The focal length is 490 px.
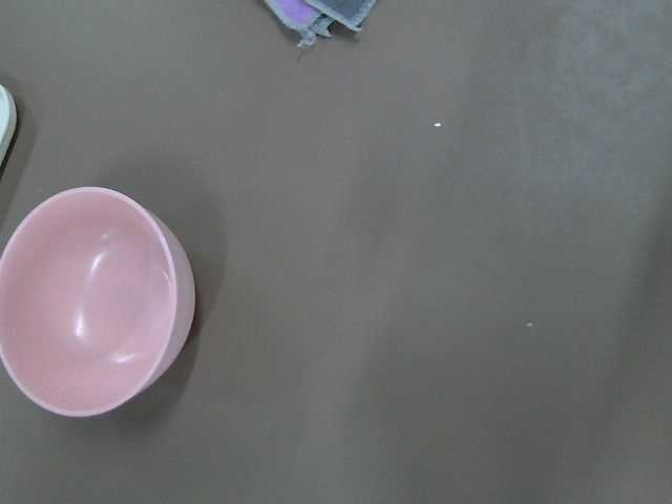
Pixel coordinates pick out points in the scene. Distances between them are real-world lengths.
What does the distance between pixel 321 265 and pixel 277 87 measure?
0.124 metres

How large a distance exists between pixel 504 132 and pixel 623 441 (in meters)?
0.176

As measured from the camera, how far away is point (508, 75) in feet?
0.931

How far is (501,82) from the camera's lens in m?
0.285

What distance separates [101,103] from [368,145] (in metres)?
0.212

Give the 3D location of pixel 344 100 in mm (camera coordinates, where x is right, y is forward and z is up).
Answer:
(5, 311, 96)

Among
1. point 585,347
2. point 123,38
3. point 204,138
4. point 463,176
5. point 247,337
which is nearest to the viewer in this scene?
point 585,347

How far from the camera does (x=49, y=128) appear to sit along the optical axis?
0.378m

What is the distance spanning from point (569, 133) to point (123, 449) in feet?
1.130

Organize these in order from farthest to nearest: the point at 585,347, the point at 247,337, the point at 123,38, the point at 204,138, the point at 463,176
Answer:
the point at 123,38
the point at 204,138
the point at 247,337
the point at 463,176
the point at 585,347

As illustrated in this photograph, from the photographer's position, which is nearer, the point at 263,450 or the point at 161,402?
the point at 263,450

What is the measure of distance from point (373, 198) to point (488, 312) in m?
0.095

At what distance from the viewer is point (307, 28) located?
31.7cm

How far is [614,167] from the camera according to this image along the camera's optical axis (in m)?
0.262

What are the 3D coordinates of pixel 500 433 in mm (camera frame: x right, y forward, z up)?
(88, 263, -99)

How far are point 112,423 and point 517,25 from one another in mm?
365

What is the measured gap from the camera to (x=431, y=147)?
292mm

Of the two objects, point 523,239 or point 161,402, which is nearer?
point 523,239

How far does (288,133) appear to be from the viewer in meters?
0.320

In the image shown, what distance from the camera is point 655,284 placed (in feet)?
0.823

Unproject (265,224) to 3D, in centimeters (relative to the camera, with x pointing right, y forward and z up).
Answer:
(-4.7, 31.7, 1.7)

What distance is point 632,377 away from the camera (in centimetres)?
24.9

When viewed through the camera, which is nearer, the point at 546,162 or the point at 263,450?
the point at 546,162
